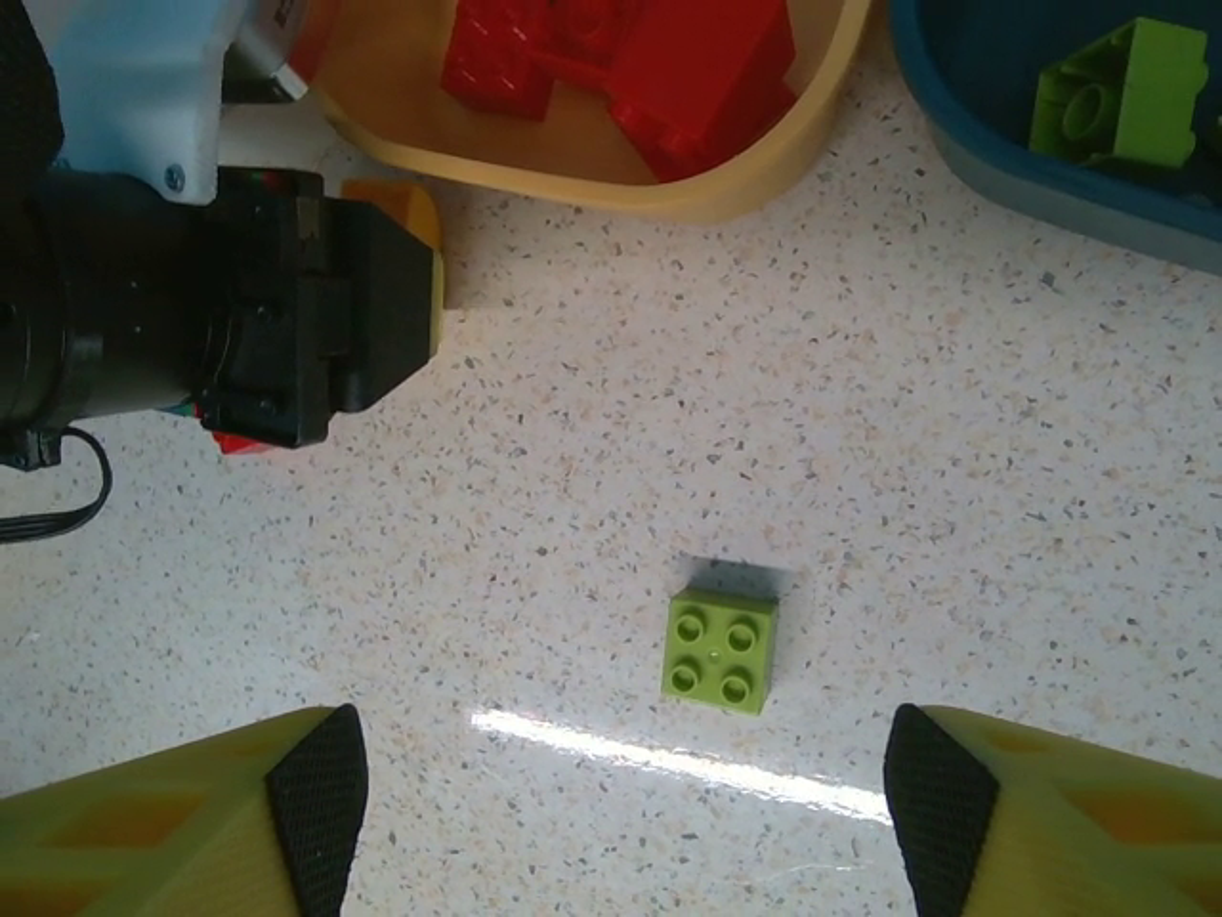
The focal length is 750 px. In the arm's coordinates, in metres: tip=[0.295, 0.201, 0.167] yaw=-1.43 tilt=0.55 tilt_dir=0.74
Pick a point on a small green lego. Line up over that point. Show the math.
Small green lego: pixel (718, 635)
Going straight down, the gripper lands at: (783, 567)
Offset right in the image: about -0.018 m
Offset up in the image: about -0.019 m
Image right, in the arm's axes = (cos(yaw), sin(yaw)) = (cos(-1.43), sin(-1.43)) = (0.140, -0.990)
Image up, in the arm's axes = (-sin(yaw), cos(yaw)) = (0.990, 0.140)
Move = offset right * image right + offset up * image up = -0.018 * (0.140, -0.990) + (-0.019) * (0.990, 0.140) = (-0.021, 0.015) m
Target = tip + move = (0.295, 0.201) + (-0.021, 0.015) = (0.274, 0.216) m
Length of the move = sqrt((-0.021)^2 + 0.015^2) = 0.026 m
Lined up to begin with (within 0.02 m)? 0.026 >= 0.02, so no
